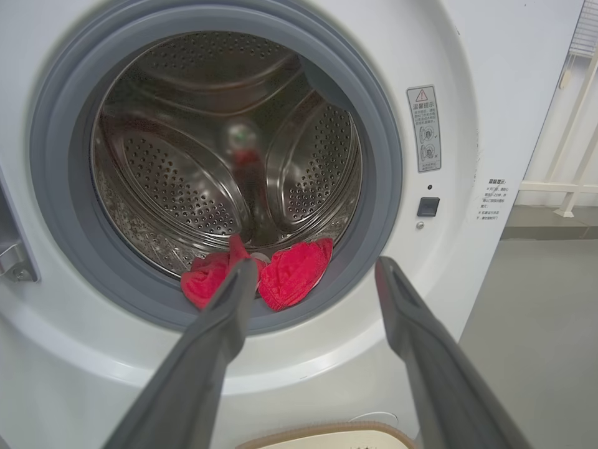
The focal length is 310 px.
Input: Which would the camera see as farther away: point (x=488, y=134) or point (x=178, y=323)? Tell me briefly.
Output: Looks like point (x=178, y=323).
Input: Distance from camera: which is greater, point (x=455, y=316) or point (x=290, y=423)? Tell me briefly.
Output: Point (x=290, y=423).
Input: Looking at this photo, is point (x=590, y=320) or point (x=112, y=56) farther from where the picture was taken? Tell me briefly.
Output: Point (x=590, y=320) is further away.
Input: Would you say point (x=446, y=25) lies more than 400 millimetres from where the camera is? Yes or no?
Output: no
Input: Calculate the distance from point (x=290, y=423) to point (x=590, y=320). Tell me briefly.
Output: Approximately 1183 millimetres.
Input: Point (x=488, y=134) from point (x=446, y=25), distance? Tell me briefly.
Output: ~93 millimetres
